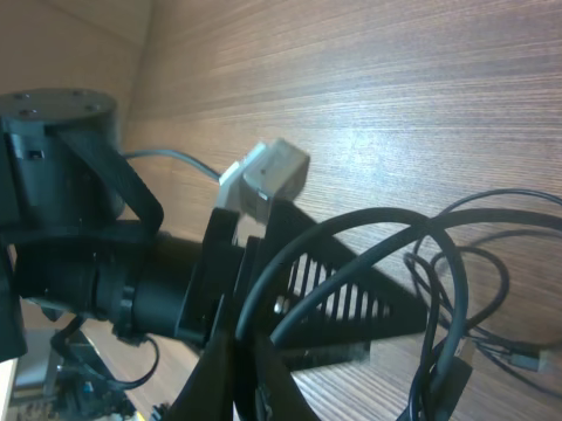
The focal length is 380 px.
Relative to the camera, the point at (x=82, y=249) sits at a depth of 18.9 centimeters.
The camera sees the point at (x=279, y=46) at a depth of 51.7 centimeters.
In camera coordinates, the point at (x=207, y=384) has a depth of 6.4 centimeters.
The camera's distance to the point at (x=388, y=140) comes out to 38.6 centimeters.
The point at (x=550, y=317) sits 28.2 centimeters from the camera.
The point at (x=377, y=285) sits 16.3 centimeters from the camera.
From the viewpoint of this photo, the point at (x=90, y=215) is 18.4 centimeters away.
